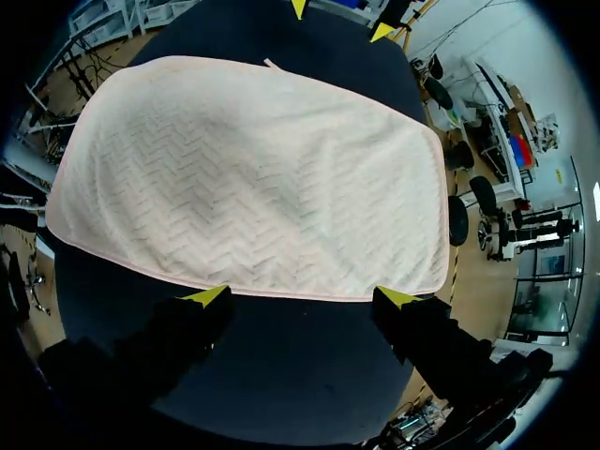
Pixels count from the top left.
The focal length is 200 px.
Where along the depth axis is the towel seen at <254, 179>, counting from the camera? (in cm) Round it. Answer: ~23 centimeters
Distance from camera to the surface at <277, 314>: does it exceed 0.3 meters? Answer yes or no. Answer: no
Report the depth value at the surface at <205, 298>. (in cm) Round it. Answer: ~8 centimeters
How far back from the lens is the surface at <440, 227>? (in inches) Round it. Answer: ~12 inches
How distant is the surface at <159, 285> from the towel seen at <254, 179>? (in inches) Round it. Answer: ~7 inches
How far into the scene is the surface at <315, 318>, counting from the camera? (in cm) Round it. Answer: ~23 centimeters
